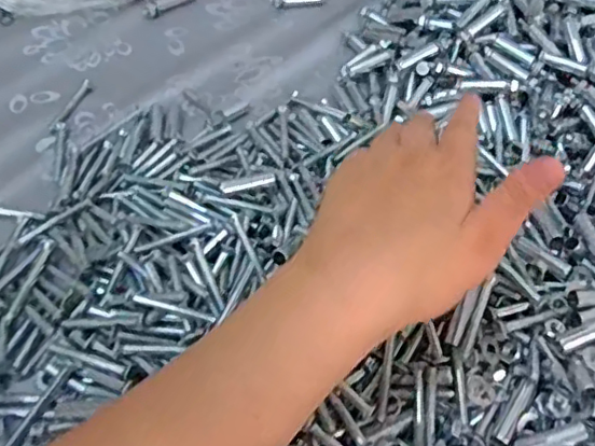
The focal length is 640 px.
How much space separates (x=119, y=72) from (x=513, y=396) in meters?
0.417

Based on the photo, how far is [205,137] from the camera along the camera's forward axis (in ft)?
1.713

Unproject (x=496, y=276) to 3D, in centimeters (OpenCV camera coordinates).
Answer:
(12.5, 3.2, 39.7)

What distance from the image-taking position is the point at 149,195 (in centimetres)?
48.1

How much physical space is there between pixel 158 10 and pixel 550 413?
493 millimetres

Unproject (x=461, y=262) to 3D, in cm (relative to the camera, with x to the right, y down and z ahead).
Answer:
(6.8, 1.5, 26.2)

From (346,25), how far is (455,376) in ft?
1.195

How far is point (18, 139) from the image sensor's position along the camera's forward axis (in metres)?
0.533

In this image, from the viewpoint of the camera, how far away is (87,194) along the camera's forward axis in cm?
48.7

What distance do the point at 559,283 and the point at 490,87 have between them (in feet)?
0.589

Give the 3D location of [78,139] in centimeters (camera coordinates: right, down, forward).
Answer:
(-17.1, -7.0, 53.0)

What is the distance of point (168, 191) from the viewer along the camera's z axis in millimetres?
474

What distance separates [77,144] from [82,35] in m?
0.142

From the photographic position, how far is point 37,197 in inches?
19.29

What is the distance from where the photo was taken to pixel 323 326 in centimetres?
26.0

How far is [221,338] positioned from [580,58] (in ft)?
1.267

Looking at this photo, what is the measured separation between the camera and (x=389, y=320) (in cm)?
26.0

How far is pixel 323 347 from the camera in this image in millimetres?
261
